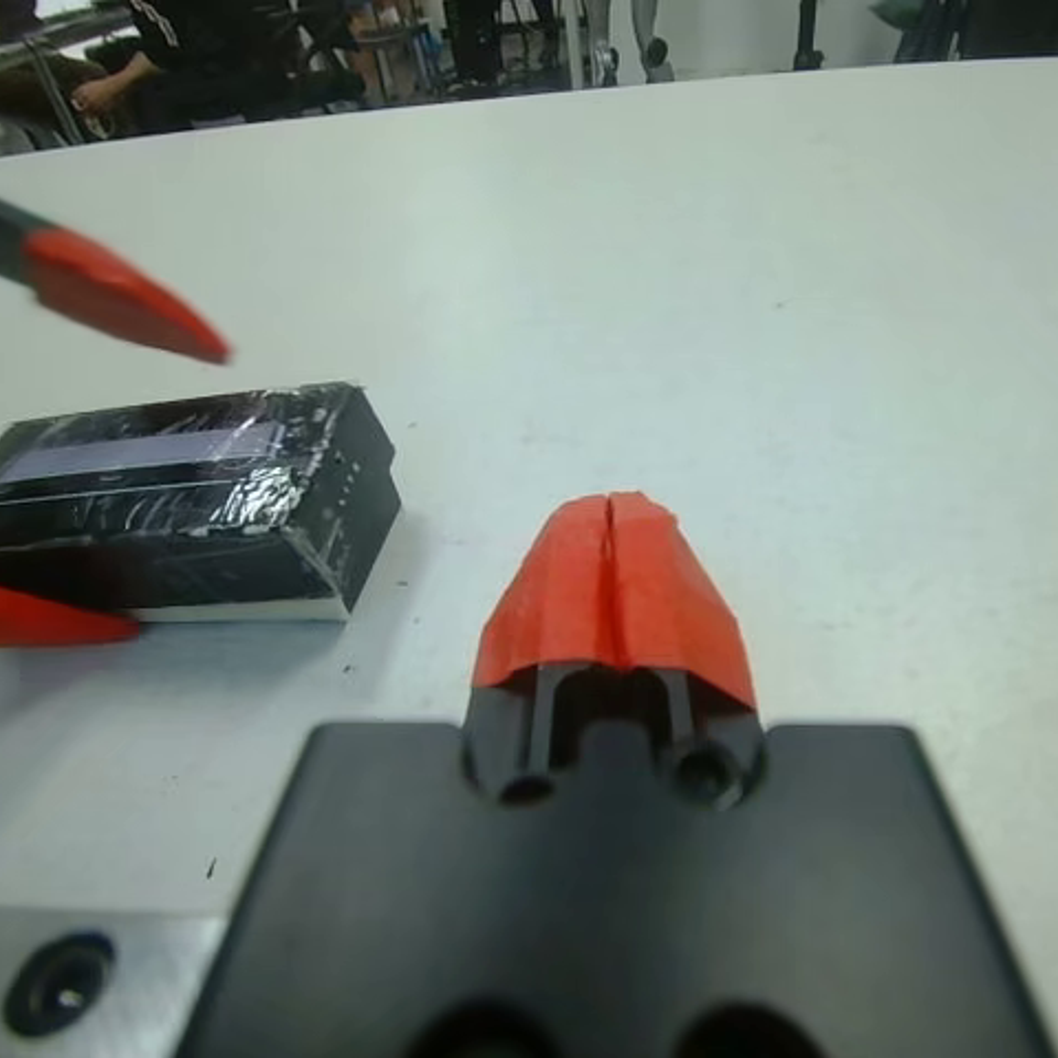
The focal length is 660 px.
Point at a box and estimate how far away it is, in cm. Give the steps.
Location: (190, 607)
Edge pixels: (147, 404), (147, 622)
Span in the image = 622 - 404 = 218 px
Physical span: about 5.4 cm
Depth = focal length * physical span / span in the image = 660 * 5.4 / 218 = 16.3 cm
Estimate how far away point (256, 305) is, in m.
0.26
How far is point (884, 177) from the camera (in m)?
0.29
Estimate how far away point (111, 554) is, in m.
0.14
